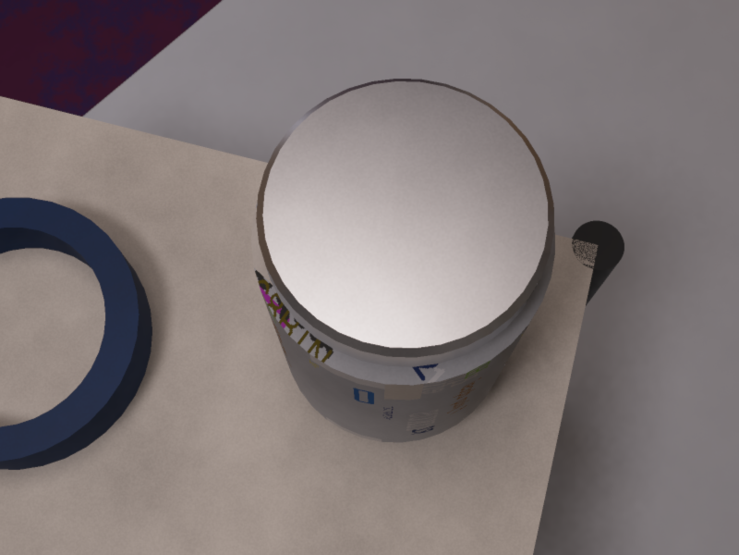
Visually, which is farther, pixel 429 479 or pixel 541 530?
pixel 541 530

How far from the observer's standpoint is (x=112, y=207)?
15.90 inches

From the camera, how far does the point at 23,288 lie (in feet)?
1.292

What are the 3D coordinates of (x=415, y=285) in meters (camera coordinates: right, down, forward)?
(0.012, 0.002, 0.253)

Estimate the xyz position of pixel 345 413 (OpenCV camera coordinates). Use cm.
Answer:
(-0.8, 4.5, 33.0)

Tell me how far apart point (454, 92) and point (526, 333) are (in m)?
0.144

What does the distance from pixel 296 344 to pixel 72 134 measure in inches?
7.59

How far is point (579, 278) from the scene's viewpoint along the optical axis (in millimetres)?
394

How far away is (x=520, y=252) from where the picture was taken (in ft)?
0.838

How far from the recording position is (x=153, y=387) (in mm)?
382

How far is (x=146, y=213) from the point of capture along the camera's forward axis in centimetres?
40.3

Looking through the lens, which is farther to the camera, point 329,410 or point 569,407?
point 569,407

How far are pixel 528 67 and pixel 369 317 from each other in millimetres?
523

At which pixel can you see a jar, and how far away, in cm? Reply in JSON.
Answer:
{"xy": [402, 253], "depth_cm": 25.5}

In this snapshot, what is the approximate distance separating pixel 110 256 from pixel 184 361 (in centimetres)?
4.9

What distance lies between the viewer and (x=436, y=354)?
0.249m

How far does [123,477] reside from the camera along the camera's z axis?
371 mm

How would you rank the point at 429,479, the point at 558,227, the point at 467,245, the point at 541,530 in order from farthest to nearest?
1. the point at 558,227
2. the point at 541,530
3. the point at 429,479
4. the point at 467,245
